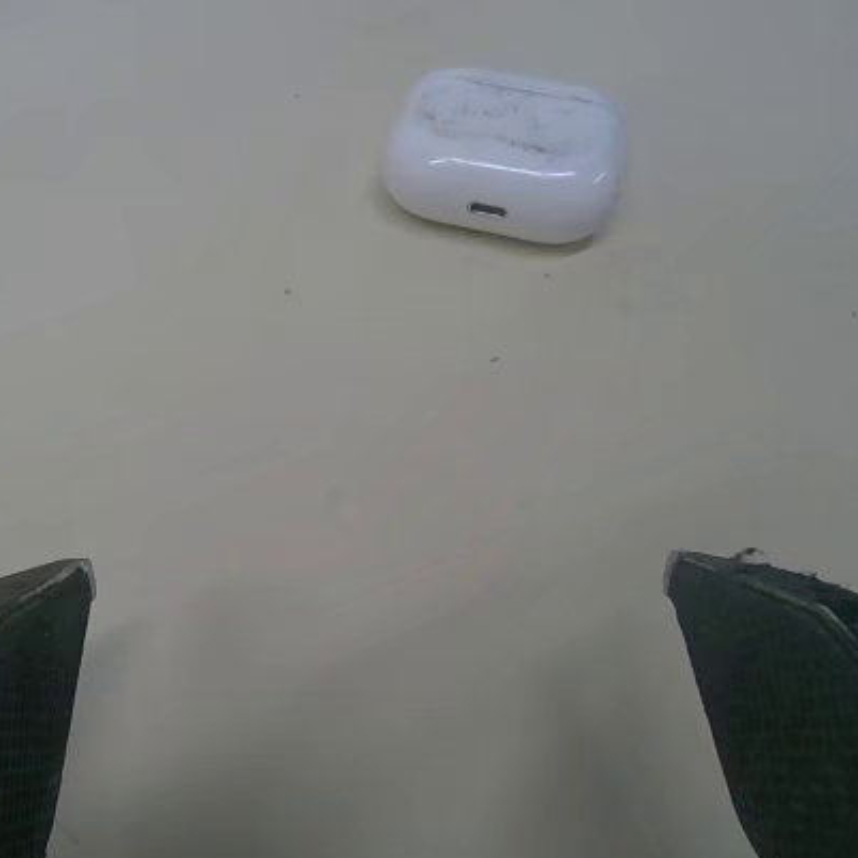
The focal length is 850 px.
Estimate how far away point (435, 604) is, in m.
0.122
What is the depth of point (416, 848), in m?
0.105
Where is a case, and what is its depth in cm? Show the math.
Location: (501, 157)
Edge pixels: (390, 131), (618, 177)
Span in the image = √((618 − 390)² + (177 − 131)²) = 233 px
Physical span ≈ 4.6 cm
Distance = focal length × physical span / span in the image = 850 × 4.6 / 233 = 16.8 cm
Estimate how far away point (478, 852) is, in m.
0.104
